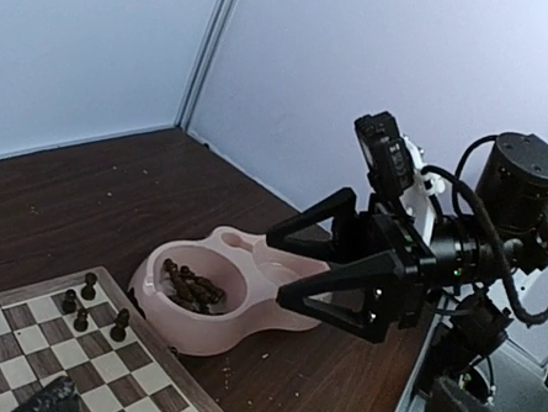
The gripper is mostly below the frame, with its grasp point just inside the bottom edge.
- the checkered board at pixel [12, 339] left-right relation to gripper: Left
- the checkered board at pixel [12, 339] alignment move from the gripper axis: 24 cm to the left, 19 cm down
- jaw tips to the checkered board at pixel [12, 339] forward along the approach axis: 19 cm
